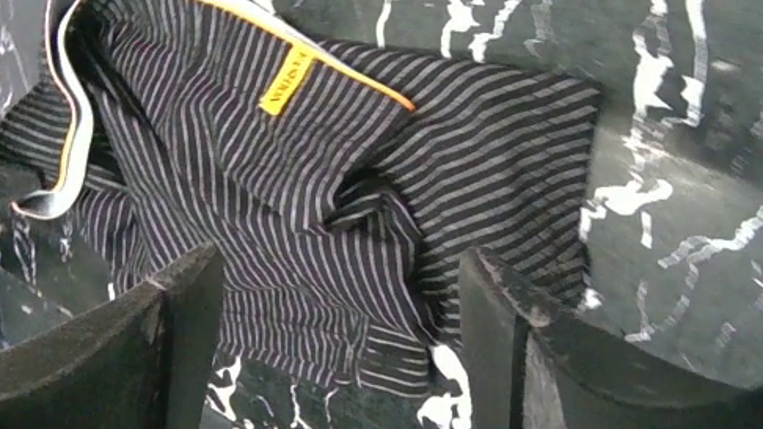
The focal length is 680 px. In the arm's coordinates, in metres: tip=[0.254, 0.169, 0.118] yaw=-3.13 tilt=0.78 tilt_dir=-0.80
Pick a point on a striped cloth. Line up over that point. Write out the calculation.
Striped cloth: pixel (415, 159)
Going straight down, the gripper lands at: (522, 145)
Error right in the image ≈ -0.040 m
Error up in the image ≈ -0.012 m
Image right, in the arm's axes = (cos(yaw), sin(yaw)) = (cos(-3.13), sin(-3.13)) = (-1.000, -0.012)
Image up, in the arm's axes = (-sin(yaw), cos(yaw)) = (0.012, -1.000)
Move = error right * image right + error up * image up = -0.040 * (-1.000, -0.012) + (-0.012) * (0.012, -1.000) = (0.040, 0.012) m
New position = tip + move = (0.254, 0.169) + (0.040, 0.012) = (0.294, 0.181) m
Distance to move = sqrt(0.040^2 + 0.012^2) = 0.042 m
Lined up before moving (within 0.02 m)? 0.042 >= 0.02, so no
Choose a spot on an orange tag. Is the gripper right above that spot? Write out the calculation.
Orange tag: pixel (295, 68)
Going straight down, the gripper lands at: (522, 145)
Error right in the image ≈ -0.087 m
Error up in the image ≈ 0.020 m
Image right, in the arm's axes = (cos(yaw), sin(yaw)) = (cos(-3.13), sin(-3.13)) = (-1.000, -0.012)
Image up, in the arm's axes = (-sin(yaw), cos(yaw)) = (0.012, -1.000)
Move = error right * image right + error up * image up = -0.087 * (-1.000, -0.012) + 0.020 * (0.012, -1.000) = (0.087, -0.019) m
New position = tip + move = (0.254, 0.169) + (0.087, -0.019) = (0.341, 0.150) m
Distance to move = sqrt(0.087^2 + (-0.019)^2) = 0.089 m
Lined up (within 0.02 m)? 0.089 >= 0.02, so no
